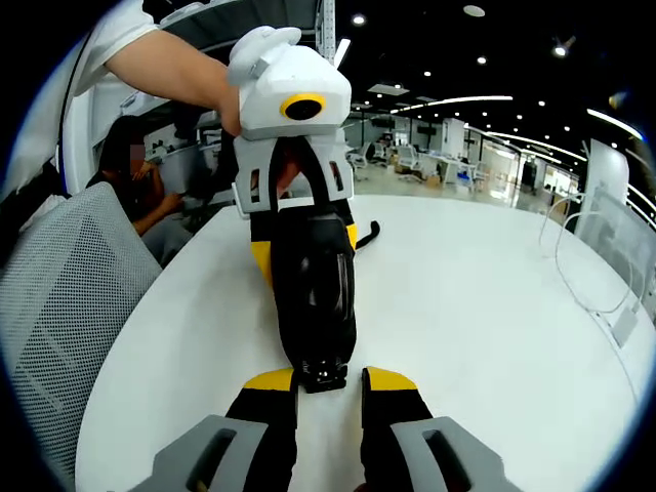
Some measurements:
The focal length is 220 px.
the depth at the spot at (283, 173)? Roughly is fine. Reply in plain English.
The spot at (283, 173) is at a depth of 0.18 metres.

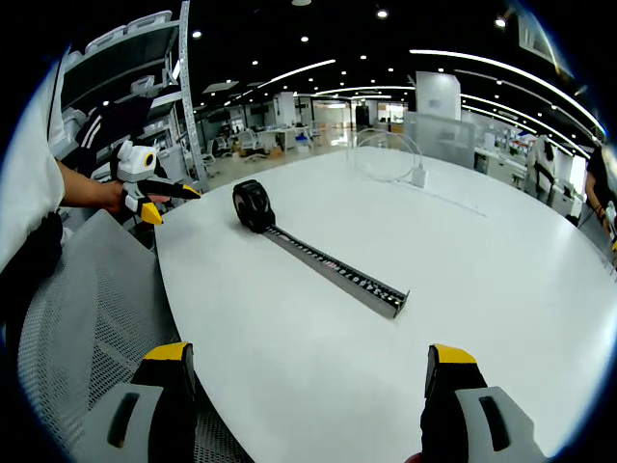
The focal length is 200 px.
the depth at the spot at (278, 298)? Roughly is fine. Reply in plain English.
The spot at (278, 298) is at a depth of 0.23 metres.

